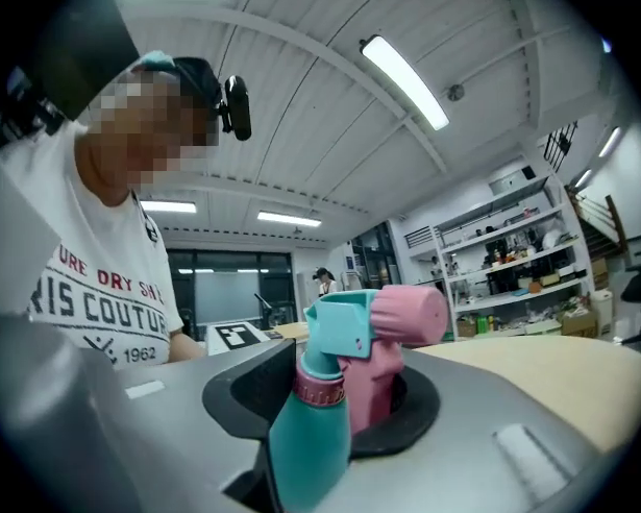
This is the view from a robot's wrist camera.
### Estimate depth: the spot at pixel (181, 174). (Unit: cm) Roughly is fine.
About 166cm.

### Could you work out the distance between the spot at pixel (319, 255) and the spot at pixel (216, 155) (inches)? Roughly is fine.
About 151in.

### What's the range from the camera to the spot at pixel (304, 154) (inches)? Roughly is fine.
About 75in.

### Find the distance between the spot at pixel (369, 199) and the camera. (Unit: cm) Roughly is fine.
About 313cm.

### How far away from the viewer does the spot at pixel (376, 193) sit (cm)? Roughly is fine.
About 294cm.

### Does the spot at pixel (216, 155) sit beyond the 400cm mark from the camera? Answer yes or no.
No.

